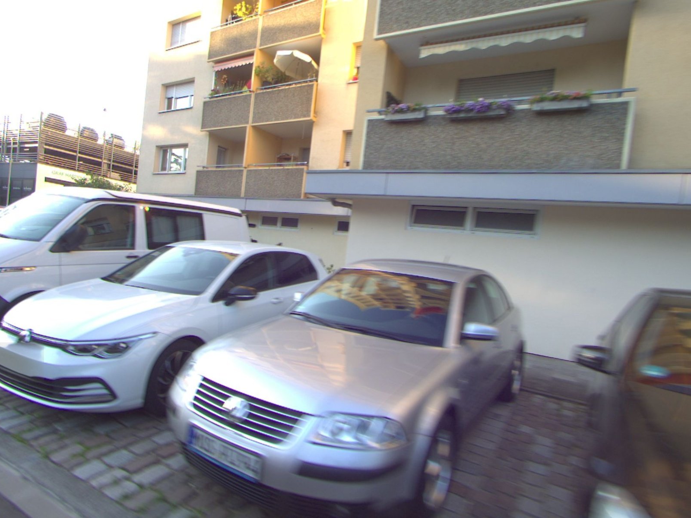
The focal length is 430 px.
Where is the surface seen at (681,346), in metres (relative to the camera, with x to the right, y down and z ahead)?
(2.53, 0.64, 3.33)

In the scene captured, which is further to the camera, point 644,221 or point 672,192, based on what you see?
point 644,221

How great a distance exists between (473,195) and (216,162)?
1358cm

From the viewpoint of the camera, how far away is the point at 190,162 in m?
18.3

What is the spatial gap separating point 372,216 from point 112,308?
6.35 meters

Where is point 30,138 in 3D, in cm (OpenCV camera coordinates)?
(-2701, -994, 3548)

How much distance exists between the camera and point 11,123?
36.0 m

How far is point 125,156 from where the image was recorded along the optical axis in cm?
4000

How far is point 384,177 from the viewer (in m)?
8.20

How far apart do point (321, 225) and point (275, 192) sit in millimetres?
2117

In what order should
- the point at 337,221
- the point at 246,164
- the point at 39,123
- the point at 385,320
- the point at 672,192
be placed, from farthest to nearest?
the point at 39,123, the point at 246,164, the point at 337,221, the point at 672,192, the point at 385,320

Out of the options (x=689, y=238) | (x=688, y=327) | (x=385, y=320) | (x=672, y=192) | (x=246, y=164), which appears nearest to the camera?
(x=688, y=327)

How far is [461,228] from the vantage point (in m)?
8.31

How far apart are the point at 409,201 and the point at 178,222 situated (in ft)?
14.9

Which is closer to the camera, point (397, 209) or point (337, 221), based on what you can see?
point (397, 209)

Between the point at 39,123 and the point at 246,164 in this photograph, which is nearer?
the point at 246,164

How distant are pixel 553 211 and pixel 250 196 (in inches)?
432

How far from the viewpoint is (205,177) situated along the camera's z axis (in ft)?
56.3

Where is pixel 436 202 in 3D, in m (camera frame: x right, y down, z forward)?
(1.77, -1.06, 8.47)

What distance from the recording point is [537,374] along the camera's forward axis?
247 inches

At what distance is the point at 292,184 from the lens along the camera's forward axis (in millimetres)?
14751

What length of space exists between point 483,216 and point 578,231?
1.59 m

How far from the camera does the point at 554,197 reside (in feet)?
22.4
